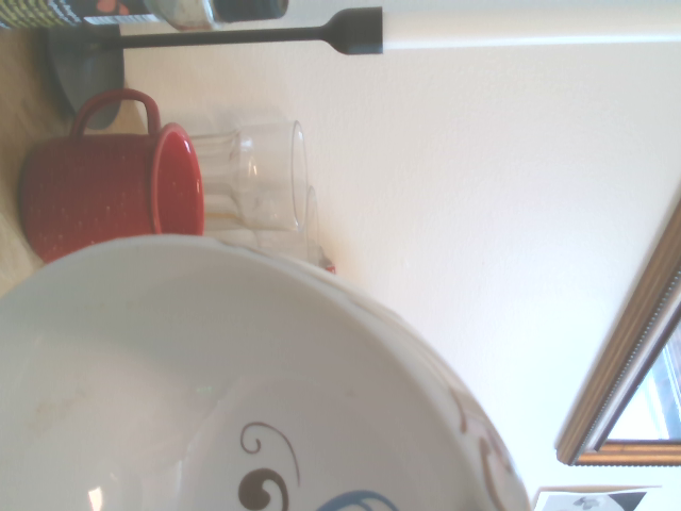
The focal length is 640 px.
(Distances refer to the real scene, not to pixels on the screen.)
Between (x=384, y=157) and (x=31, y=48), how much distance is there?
0.31 metres

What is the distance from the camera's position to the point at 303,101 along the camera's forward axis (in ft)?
1.82

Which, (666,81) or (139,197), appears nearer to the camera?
(139,197)

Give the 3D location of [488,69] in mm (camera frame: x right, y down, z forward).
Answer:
(123, -151, 545)

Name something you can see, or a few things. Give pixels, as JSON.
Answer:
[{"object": "bowl", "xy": [213, 373]}]

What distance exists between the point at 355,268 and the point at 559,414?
0.36m

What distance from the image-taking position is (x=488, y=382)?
0.79m

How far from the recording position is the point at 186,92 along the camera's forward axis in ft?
1.79

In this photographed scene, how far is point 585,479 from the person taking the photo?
36.93 inches

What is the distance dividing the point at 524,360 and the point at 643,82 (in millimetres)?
350

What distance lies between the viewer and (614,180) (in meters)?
0.61

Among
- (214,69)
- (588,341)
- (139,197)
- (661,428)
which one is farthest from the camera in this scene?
(661,428)

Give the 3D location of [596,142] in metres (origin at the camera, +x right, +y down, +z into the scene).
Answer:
(0.230, -0.098, 0.590)

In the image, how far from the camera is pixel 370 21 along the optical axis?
15.85 inches

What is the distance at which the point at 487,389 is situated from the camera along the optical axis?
79.8 cm

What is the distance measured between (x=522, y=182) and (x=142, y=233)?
1.287 ft

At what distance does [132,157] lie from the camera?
34.4cm
